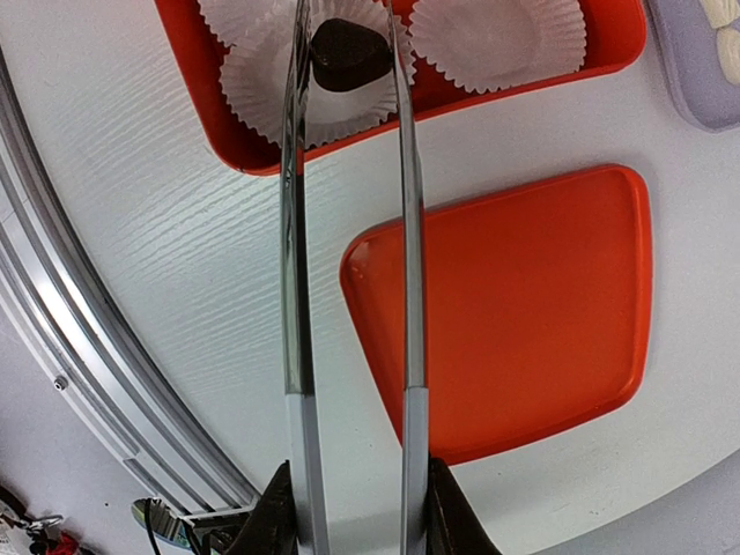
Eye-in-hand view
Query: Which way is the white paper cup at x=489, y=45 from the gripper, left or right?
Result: right
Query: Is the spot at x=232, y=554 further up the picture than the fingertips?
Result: No.
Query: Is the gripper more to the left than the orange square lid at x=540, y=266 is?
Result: Yes.
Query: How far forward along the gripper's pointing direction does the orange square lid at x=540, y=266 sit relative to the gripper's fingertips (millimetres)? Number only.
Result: 133
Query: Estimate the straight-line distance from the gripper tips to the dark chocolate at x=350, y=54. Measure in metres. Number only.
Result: 0.15
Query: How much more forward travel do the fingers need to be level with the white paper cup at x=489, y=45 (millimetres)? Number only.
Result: 136
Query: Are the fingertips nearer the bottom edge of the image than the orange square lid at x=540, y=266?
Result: Yes.
